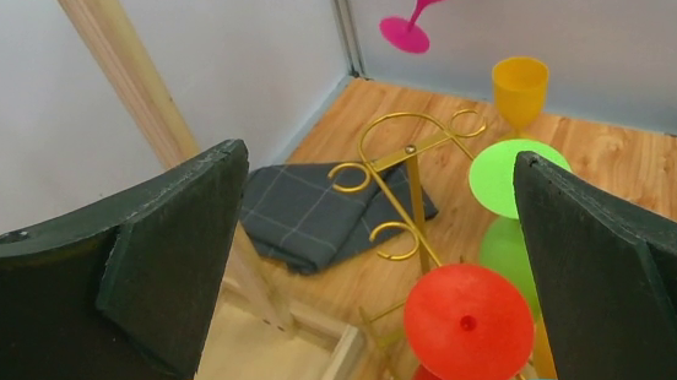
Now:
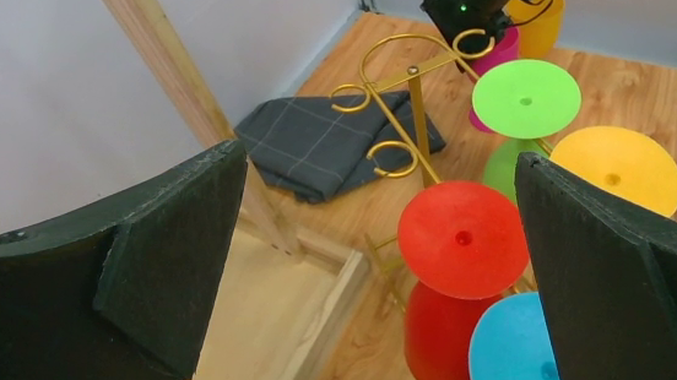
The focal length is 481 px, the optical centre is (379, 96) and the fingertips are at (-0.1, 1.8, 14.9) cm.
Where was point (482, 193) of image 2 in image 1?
[483, 275]
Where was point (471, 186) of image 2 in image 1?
[472, 269]
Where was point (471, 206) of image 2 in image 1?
[473, 290]
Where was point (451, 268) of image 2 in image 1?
[456, 355]
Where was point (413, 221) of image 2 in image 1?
[418, 305]
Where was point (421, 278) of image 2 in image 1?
[425, 365]
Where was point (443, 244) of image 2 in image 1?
[447, 329]
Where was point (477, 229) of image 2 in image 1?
[481, 314]
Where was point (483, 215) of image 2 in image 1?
[486, 298]
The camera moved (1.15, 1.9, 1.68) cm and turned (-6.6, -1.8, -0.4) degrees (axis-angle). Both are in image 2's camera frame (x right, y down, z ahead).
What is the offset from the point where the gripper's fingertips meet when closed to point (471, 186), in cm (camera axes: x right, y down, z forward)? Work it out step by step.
In image 1: (472, 269)
Lens distortion: small
Without the rotation = (472, 269) rotated by (6.6, 1.8, 0.4) degrees = (483, 210)
Disparity in y = 210 - 186 = 24 px
Pixels from centre = 210 - 96 = 114 px
Depth = (focal length × move down - pixels from centre × move ahead) / disparity = (481 × 1.9 - 114 × 1.68) / 24 = (913.9 - 191.52) / 24 = 722.38 / 24 = 30.1 cm
Right of the camera = (x - centre x) × depth / focal length = (471 - 379) × 30.1 / 481 = 5.8 cm
Down from the camera = (y - centre y) × depth / focal length = (186 - 96) × 30.1 / 481 = 5.6 cm
Offset = (right, down, depth) - fingertips = (5.8, 5.6, 30.1) - (-0.1, 1.8, 14.9) = (5.9, 3.8, 15.2) cm
Would the fingertips close on that exact spot? no
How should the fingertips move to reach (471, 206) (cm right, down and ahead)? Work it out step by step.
In image 1: (473, 290)
Lens distortion: small
Without the rotation = (473, 290) rotated by (6.6, 1.8, 0.4) degrees = (484, 230)
Disparity in y = 230 - 206 = 24 px
Pixels from centre = 230 - 96 = 134 px
Depth = (focal length × move down - pixels from centre × move ahead) / disparity = (481 × 1.9 - 134 × 1.68) / 24 = (913.9 - 225.12) / 24 = 688.78 / 24 = 28.7 cm
Right of the camera = (x - centre x) × depth / focal length = (471 - 379) × 28.7 / 481 = 5.5 cm
Down from the camera = (y - centre y) × depth / focal length = (206 - 96) × 28.7 / 481 = 6.6 cm
Offset = (right, down, depth) - fingertips = (5.5, 6.6, 28.7) - (-0.1, 1.8, 14.9) = (5.6, 4.8, 13.8) cm
Would the fingertips close on that exact spot? no
